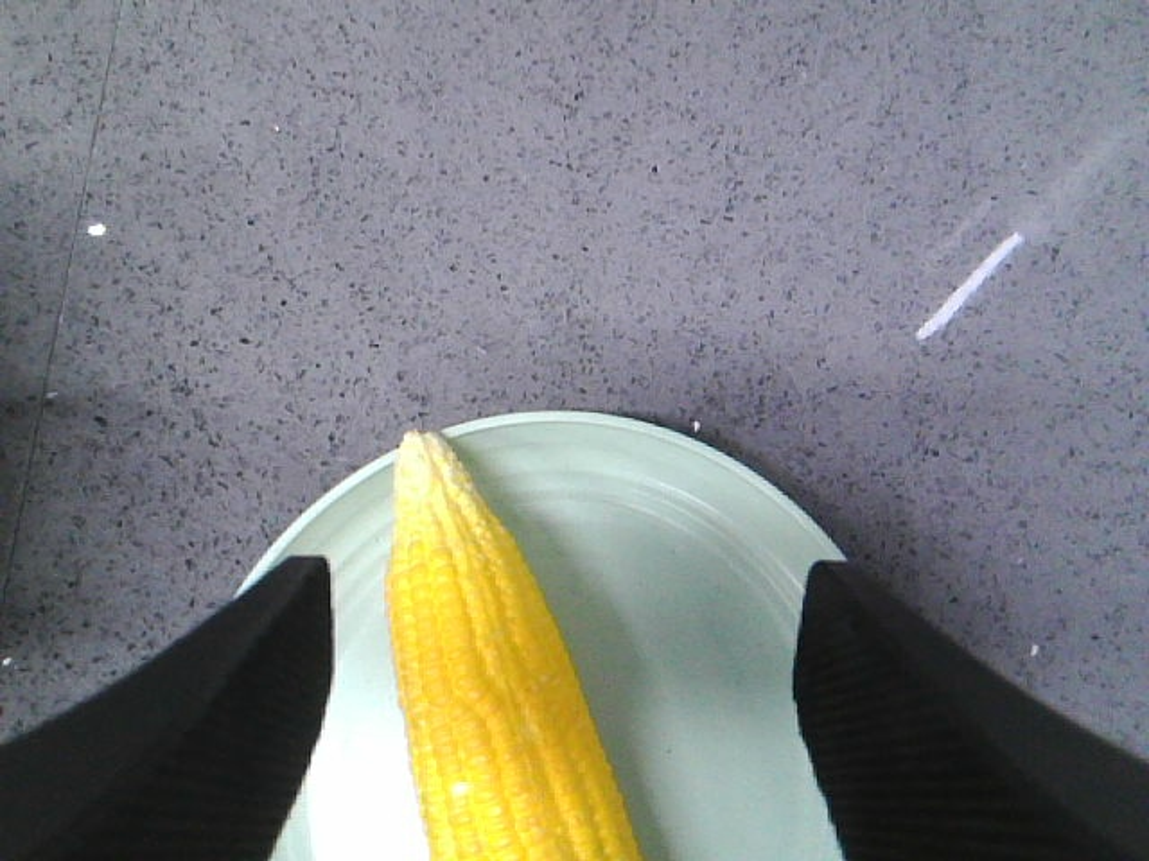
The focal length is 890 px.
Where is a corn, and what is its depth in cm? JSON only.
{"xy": [508, 761], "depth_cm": 20.8}
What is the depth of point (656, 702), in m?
0.252
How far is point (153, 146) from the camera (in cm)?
29.8
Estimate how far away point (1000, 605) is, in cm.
27.1
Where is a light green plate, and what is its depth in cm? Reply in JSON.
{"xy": [668, 556], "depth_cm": 25.8}
